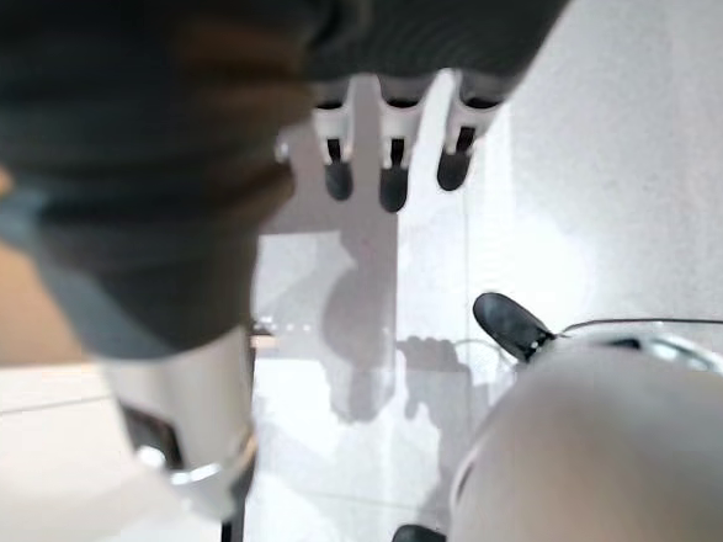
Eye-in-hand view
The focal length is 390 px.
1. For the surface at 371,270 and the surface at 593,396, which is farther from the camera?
The surface at 371,270
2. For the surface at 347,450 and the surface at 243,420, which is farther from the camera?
The surface at 347,450
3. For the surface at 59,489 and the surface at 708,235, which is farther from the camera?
The surface at 708,235
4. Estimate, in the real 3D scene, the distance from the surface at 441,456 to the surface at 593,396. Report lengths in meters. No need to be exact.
0.56 meters
